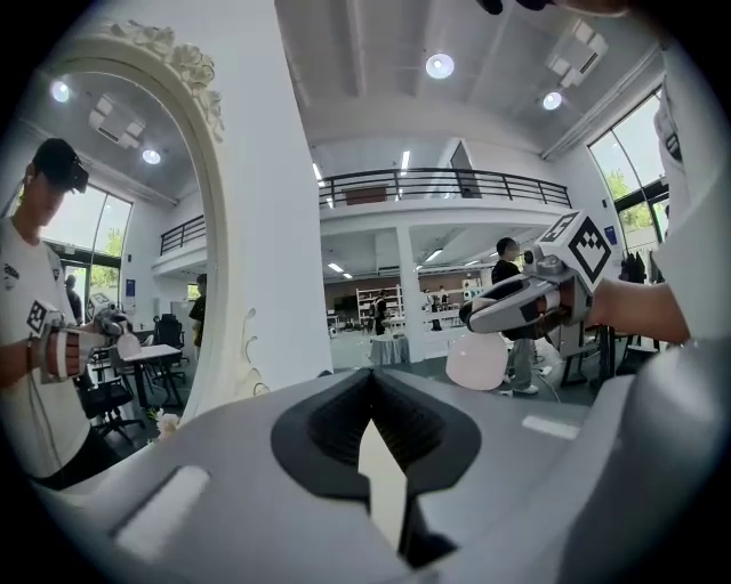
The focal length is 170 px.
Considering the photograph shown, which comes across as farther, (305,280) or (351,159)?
(351,159)

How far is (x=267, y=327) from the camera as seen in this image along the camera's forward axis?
0.40 meters

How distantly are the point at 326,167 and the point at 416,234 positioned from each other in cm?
320.3

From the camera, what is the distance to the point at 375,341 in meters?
2.96

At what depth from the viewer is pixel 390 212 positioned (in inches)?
113.83

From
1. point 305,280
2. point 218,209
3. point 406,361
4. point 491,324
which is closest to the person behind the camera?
point 491,324

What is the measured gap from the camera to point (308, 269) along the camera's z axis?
31.22 inches

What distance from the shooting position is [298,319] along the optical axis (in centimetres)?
61.2

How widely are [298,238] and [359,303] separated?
5241 mm

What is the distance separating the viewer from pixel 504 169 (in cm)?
315.0

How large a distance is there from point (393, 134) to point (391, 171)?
1274 millimetres

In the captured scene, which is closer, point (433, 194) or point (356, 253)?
point (433, 194)

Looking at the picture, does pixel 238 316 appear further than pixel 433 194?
No

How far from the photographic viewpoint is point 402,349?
284.3 centimetres

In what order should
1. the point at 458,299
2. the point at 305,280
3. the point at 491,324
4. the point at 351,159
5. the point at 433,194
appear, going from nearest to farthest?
the point at 491,324 → the point at 305,280 → the point at 433,194 → the point at 351,159 → the point at 458,299

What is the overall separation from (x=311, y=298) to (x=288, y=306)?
261 millimetres

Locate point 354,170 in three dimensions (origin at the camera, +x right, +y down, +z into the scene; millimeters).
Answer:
(-357, -3376, 4294)

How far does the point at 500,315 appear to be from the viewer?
15.1 centimetres

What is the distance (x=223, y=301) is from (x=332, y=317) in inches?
227.34

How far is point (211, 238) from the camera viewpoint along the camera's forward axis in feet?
0.84

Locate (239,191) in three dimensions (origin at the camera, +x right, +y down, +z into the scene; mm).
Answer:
(-278, -216, 295)

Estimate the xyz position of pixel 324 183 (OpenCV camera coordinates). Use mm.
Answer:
(-877, -2222, 3193)

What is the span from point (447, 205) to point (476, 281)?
140.35 inches
